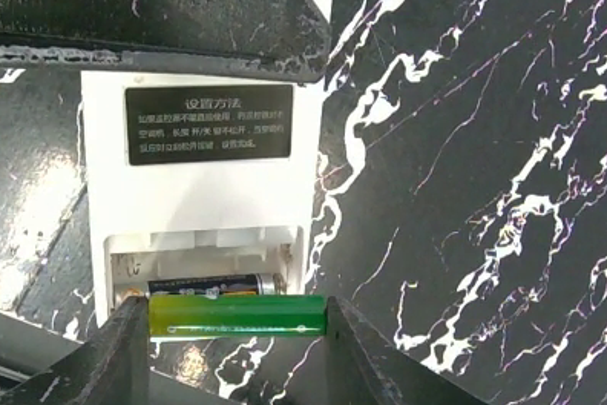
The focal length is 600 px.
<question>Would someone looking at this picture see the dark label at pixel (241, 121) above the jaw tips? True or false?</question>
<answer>True.</answer>
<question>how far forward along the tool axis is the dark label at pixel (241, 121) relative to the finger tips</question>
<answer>In the pointing direction, the distance still to close between the jaws and the dark label at pixel (241, 121) is 2.4 cm.</answer>
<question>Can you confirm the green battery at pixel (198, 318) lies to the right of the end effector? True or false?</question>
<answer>false</answer>
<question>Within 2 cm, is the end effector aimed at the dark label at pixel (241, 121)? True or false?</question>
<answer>false</answer>
